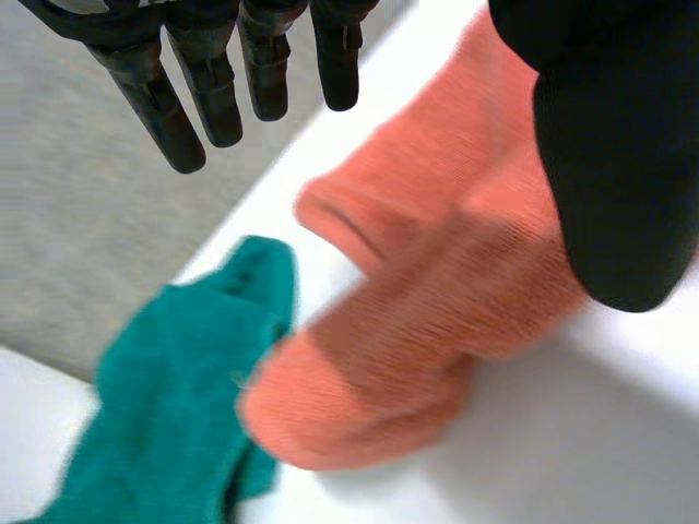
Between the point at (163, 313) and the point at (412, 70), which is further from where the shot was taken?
the point at (412, 70)
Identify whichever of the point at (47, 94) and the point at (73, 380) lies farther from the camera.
the point at (73, 380)
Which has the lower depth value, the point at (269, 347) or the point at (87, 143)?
the point at (269, 347)
